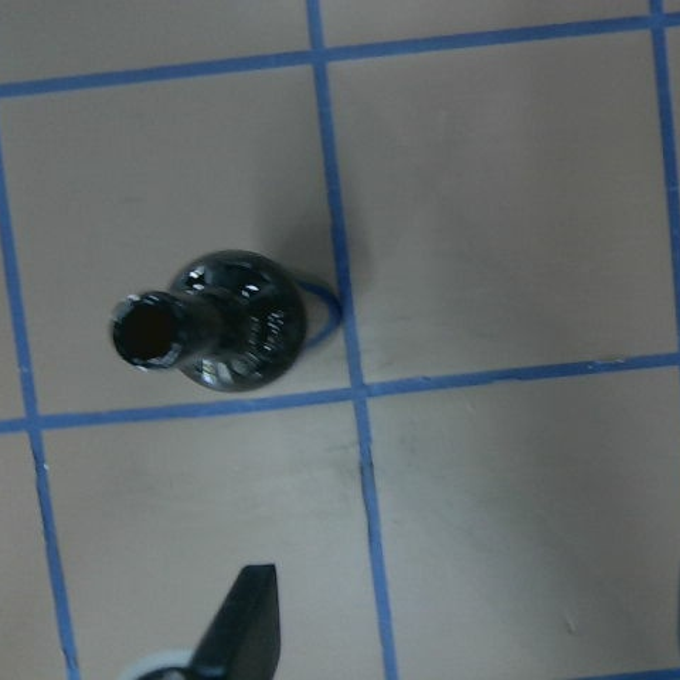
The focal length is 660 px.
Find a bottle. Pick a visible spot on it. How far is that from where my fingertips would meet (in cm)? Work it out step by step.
Where the fingertips would meet: pixel (474, 577), depth: about 16.0 cm
Bottle: pixel (228, 319), depth: about 28.3 cm
Ahead = object depth - fingertip depth = 28.3 - 16.0 = 12.3 cm
Right of the fingertips: about -9.7 cm
Down from the fingertips: about -6.7 cm
Total distance = sqrt(ahead^2 + right^2 + down^2) = sqrt(12.3^2 + (-9.7)^2 + (-6.7)^2) = 17.0 cm
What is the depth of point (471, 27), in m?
0.461
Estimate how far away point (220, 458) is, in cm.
48.5
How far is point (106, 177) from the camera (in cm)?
46.9
